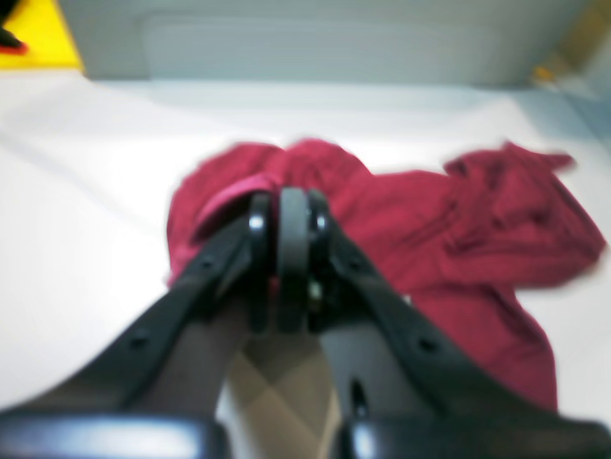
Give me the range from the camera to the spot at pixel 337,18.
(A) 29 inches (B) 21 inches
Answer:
B
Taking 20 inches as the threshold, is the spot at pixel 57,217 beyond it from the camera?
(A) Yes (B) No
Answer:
B
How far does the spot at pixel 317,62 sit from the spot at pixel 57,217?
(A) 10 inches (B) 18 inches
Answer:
B
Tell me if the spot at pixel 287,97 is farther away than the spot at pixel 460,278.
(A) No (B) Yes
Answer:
B
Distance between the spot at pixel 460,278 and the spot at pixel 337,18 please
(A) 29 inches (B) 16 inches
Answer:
B
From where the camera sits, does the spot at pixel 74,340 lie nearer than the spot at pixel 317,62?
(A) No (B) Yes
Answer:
B
